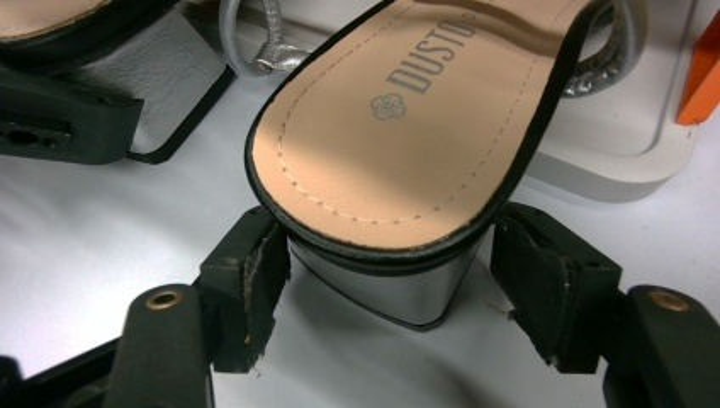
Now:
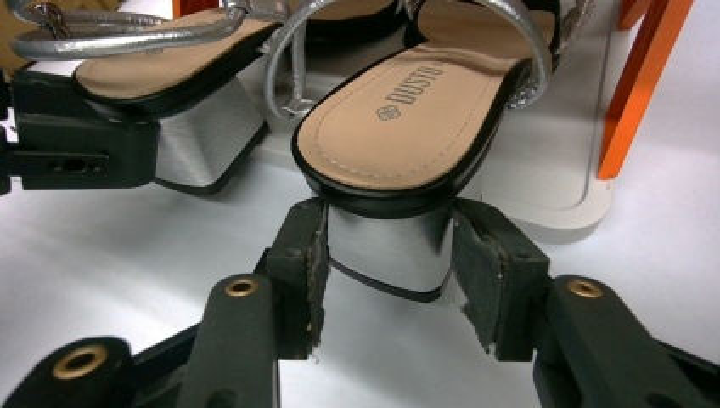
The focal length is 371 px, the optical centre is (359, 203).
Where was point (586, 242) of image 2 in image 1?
[648, 201]
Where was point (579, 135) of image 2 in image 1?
[655, 67]
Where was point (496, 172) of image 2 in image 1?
hidden
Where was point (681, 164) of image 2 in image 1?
out of view
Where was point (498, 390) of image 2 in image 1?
[508, 373]
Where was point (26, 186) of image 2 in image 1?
out of view
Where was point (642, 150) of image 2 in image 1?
out of view
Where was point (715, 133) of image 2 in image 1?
out of view
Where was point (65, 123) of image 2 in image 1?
moved
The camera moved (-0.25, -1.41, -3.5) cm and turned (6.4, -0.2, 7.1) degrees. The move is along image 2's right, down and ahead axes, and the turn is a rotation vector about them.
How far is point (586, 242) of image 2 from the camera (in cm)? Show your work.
Same point in image 1: (648, 201)
Lens distortion: small
With the camera's turn undone = (648, 201) rotated by (-6.4, 0.2, -7.1) degrees = (650, 207)
Parallax in x = 650 − 586 = 64 px
Pixels from centre = 650 − 359 = 291 px
Depth = (focal length × move right − pixels from centre × move ahead) ÷ parallax = (371 × (-0.25) − 291 × (-3.5)) ÷ 64 = (-92.75 − (-1018.5)) ÷ 64 = 925.75 ÷ 64 = 14.5 cm
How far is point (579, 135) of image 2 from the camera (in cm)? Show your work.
Same point in image 1: (655, 67)
Lens distortion: small
With the camera's turn undone = (655, 67) rotated by (-6.4, 0.2, -7.1) degrees = (630, 78)
Parallax in y = 78 − 135 = -57 px
Pixels from centre = 78 − 203 = -125 px
Depth = (focal length × move down − pixels from centre × move ahead) ÷ parallax = (371 × (-1.41) − (-125) × (-3.5)) ÷ (-57) = (-523.11 − 437.5) ÷ (-57) = -960.61 ÷ (-57) = 16.9 cm
